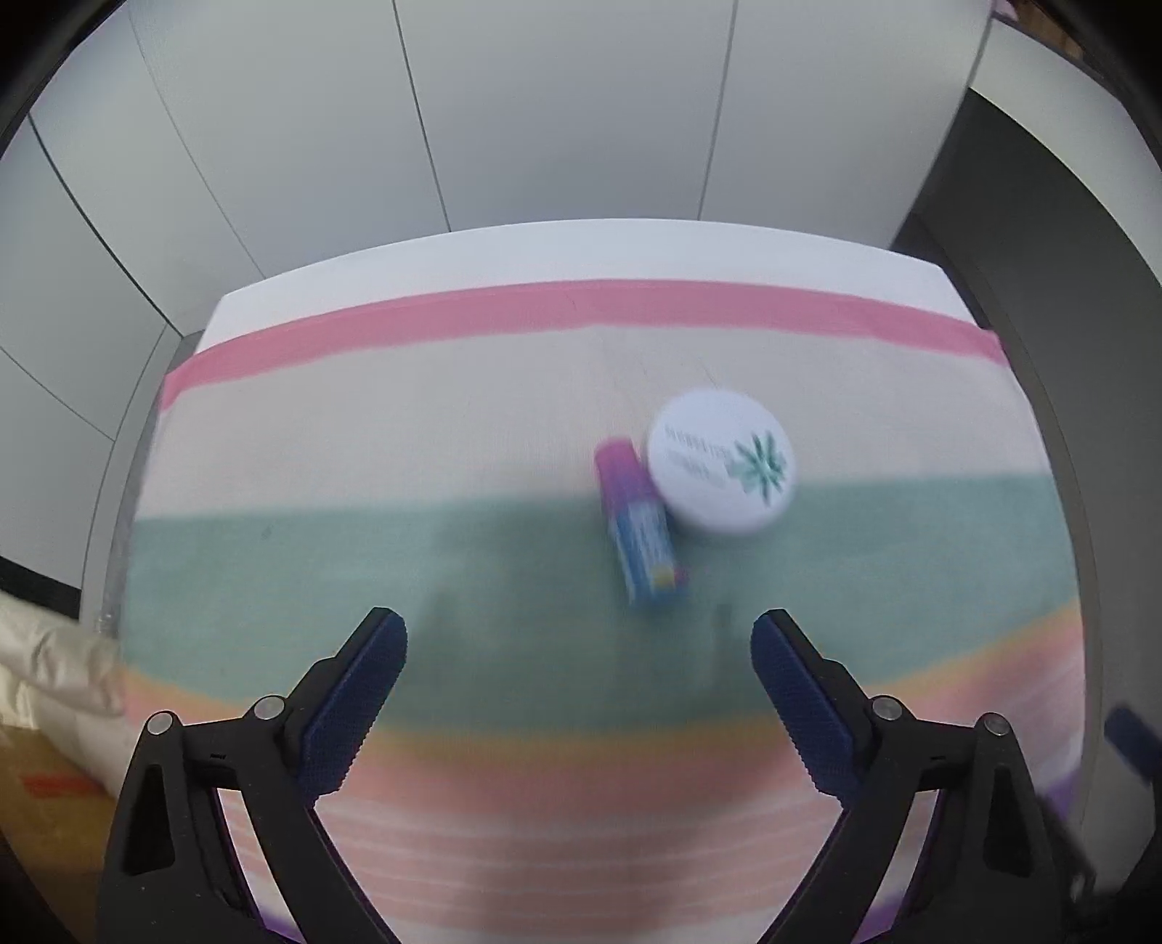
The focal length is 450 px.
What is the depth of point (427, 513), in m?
0.160
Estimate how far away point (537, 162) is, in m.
0.592
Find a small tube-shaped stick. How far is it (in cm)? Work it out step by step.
Pixel: (641, 531)
Opposite edges: (608, 529), (667, 514)
Size in pixels = sqrt((667 - 608)^2 + (529 - 514)^2) = 61 px
Physical size ≈ 2.0 cm
Distance = focal length * physical size / size in pixels = 450 * 2.0 / 61 = 14.8 cm
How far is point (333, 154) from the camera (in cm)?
51.2
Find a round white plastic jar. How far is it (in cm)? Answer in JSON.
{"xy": [721, 458], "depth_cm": 14.9}
